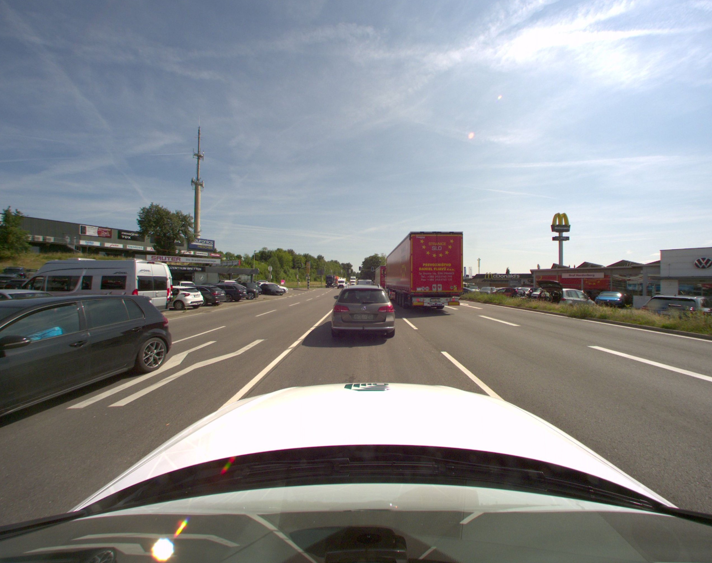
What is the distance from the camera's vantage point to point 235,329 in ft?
30.8

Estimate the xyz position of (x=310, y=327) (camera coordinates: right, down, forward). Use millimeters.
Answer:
(-1536, 1550, 9246)

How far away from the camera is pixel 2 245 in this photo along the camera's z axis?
1727 inches

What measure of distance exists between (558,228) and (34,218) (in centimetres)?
9700

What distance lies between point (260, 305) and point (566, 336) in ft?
56.6

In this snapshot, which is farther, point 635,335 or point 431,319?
point 431,319

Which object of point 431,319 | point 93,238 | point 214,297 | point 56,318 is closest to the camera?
point 56,318

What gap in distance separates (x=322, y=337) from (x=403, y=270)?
8870mm

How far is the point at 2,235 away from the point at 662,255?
85.7m

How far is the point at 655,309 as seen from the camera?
10.2m

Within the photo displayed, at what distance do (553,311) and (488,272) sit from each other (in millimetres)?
45055

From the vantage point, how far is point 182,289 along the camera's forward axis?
16957 mm

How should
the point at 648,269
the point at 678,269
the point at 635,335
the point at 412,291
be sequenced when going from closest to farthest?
the point at 635,335 < the point at 412,291 < the point at 678,269 < the point at 648,269

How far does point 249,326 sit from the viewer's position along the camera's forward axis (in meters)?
10.0

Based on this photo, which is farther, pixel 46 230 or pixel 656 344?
pixel 46 230

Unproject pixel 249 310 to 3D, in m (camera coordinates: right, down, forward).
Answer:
(-6.29, 1.70, 16.21)

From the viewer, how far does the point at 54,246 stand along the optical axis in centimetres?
5675

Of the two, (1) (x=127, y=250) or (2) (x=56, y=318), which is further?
(1) (x=127, y=250)

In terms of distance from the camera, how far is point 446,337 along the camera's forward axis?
7410 mm

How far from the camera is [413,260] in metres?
12.8

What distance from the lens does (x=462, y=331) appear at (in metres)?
8.15

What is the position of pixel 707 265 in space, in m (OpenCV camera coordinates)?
(27.03, -1.20, 20.03)

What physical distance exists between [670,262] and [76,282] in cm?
3912
